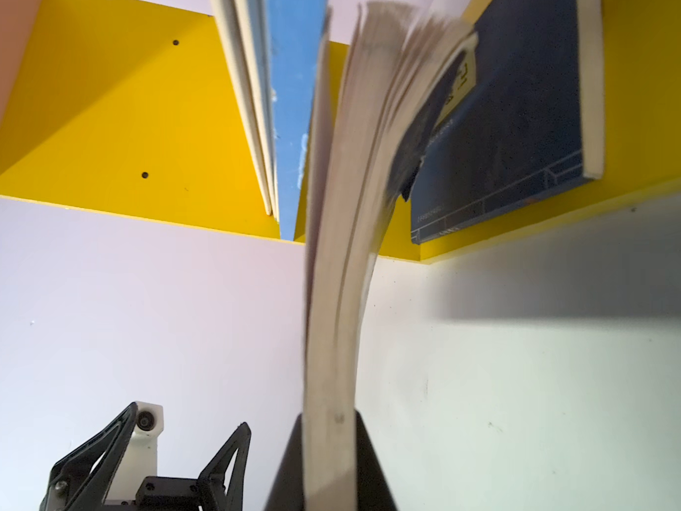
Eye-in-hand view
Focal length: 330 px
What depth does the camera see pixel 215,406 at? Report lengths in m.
0.577 metres.

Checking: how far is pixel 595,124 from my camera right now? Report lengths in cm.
14.1 centimetres.

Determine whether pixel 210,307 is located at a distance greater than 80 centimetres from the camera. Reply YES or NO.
NO.

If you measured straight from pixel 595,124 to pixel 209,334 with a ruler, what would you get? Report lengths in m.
0.593 metres.

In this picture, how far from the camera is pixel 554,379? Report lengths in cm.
16.5 centimetres.

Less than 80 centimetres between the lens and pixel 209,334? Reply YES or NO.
YES.

